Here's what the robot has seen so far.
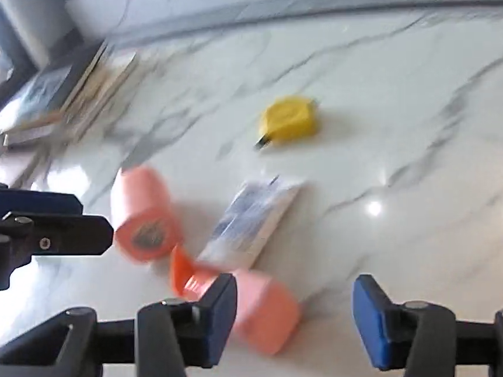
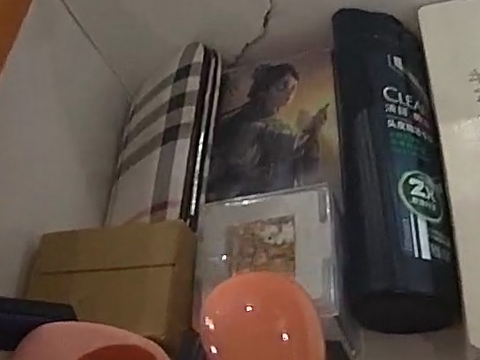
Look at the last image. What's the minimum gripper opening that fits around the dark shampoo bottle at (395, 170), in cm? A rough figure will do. 4 centimeters.
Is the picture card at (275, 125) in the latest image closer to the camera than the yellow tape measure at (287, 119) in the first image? Yes.
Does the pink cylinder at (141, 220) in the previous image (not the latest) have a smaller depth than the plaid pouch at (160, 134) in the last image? No.
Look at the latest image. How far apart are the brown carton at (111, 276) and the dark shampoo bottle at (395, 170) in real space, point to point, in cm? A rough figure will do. 11 centimeters.
